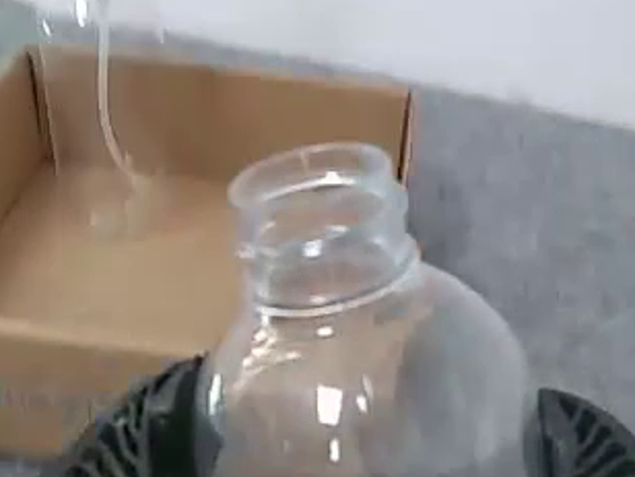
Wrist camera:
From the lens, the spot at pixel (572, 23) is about 19 in away.
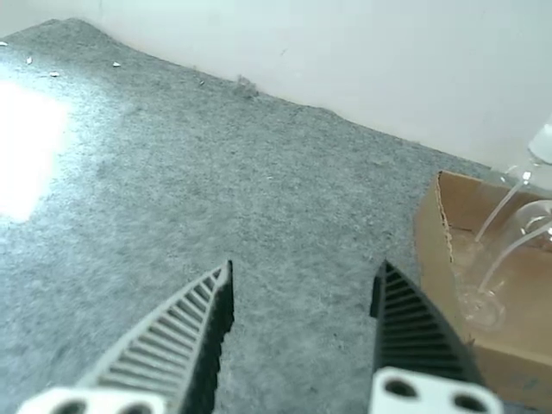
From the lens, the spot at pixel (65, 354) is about 9 in away.
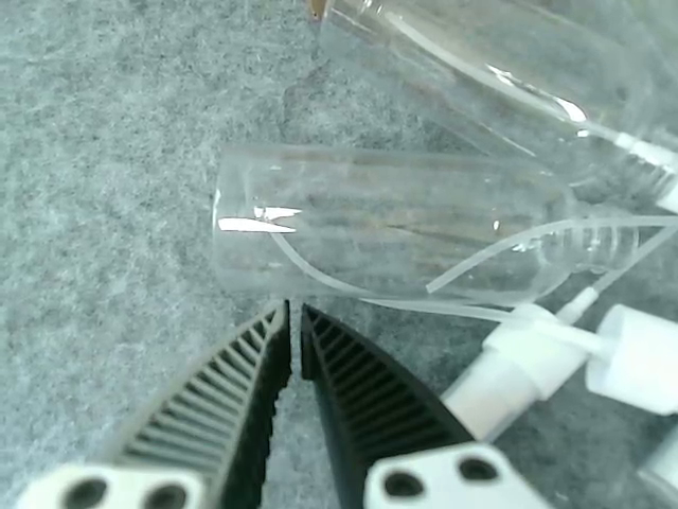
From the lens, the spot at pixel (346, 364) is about 4 in away.
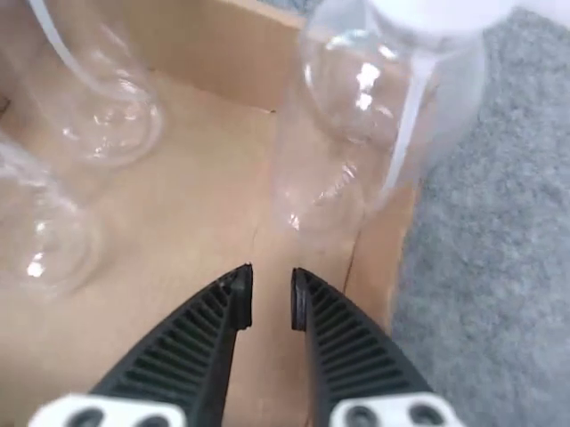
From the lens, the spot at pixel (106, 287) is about 6 in away.
